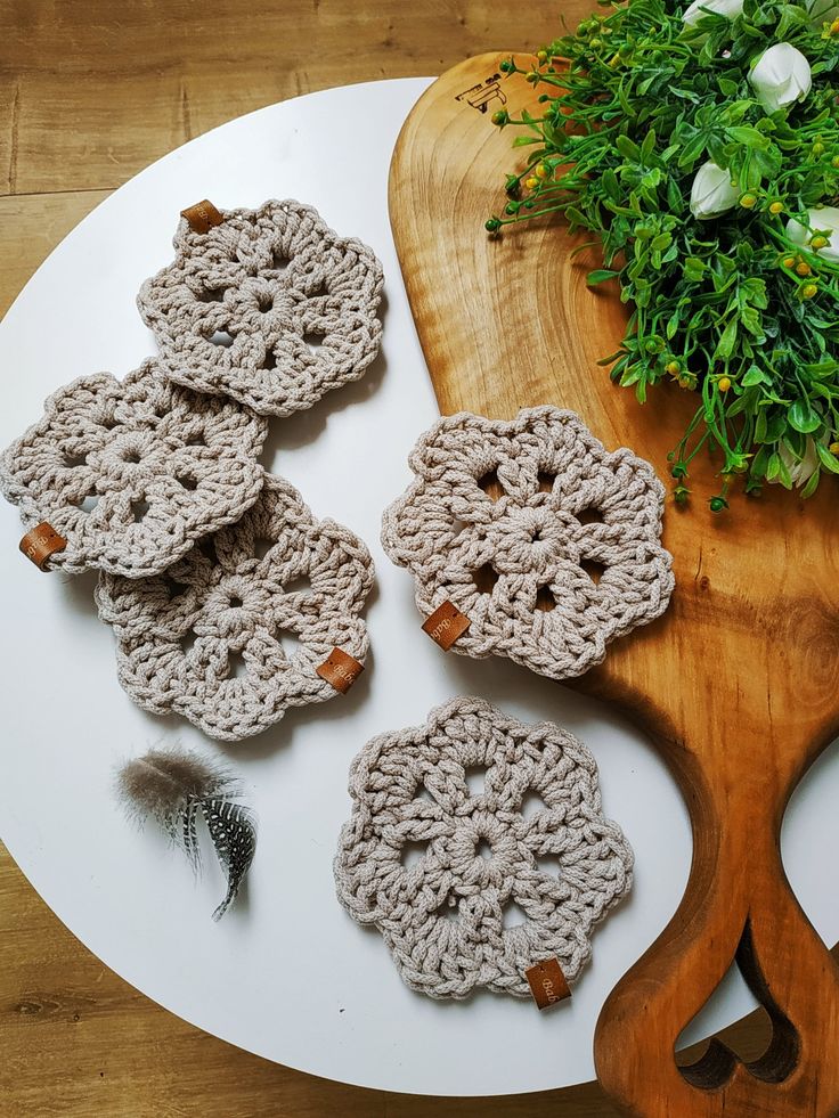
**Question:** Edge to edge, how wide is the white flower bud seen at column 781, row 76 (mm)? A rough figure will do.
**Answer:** 22

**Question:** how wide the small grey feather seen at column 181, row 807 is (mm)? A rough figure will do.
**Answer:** 36

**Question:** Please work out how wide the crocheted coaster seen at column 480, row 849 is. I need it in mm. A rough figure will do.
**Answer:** 121

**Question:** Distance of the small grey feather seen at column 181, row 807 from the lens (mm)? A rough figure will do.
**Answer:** 545

